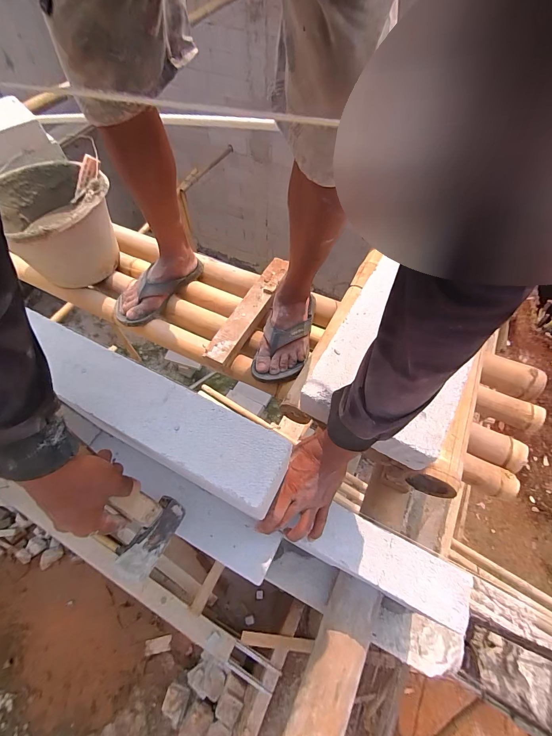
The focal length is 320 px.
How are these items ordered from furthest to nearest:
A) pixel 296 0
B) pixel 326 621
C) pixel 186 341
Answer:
pixel 186 341 → pixel 326 621 → pixel 296 0

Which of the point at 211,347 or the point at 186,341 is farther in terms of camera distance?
the point at 186,341

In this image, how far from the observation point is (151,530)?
0.410m

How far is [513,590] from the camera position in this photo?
180.8 cm

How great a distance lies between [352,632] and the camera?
0.501 metres

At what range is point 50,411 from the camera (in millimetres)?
275

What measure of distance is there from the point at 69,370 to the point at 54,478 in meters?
0.129

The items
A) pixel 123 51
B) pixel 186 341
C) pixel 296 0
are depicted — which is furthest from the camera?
pixel 186 341

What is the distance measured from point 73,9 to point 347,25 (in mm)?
305

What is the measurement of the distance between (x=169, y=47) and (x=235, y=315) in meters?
0.418

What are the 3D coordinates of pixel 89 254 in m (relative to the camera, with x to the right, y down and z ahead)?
(-0.446, -0.272, 0.756)

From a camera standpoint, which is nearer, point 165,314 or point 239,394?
point 239,394

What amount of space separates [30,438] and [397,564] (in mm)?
476

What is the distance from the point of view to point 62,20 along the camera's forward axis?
1.134 ft

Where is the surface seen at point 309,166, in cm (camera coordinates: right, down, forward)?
(3.9, -23.7, 37.1)

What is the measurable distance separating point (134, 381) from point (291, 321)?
368 mm

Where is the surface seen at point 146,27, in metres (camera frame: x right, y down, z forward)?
(-0.157, -0.411, 0.381)

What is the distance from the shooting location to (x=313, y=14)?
27.0 cm

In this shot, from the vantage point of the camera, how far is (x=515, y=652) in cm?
61.4

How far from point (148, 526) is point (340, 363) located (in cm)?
34.3

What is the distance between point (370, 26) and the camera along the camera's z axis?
266mm

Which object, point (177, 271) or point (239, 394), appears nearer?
point (239, 394)

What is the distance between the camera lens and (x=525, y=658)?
591 mm
